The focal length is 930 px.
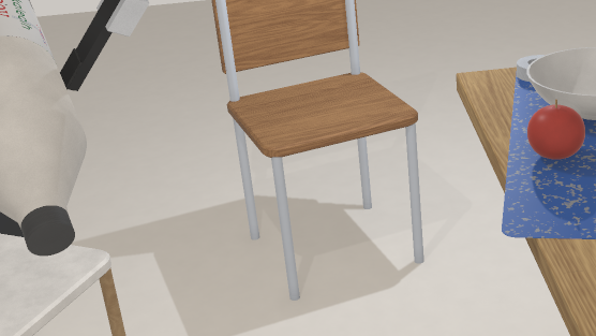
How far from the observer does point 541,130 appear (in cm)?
103.4

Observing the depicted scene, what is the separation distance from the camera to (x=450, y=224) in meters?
2.824

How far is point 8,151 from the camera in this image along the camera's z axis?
60.6 cm

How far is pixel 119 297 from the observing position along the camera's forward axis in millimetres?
2668

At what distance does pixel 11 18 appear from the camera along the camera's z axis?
2.244 ft
